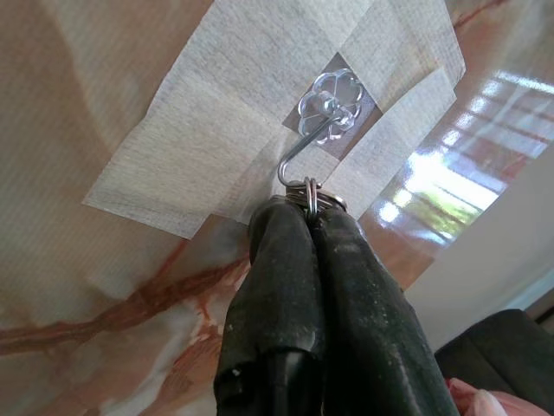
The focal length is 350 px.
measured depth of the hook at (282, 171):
109 mm
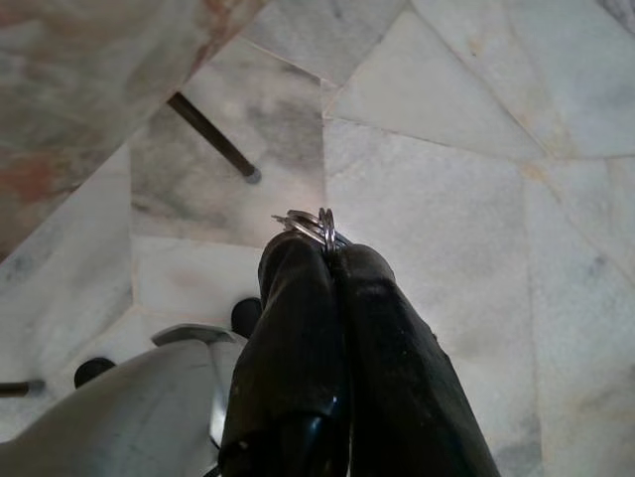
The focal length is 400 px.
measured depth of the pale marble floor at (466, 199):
669 mm
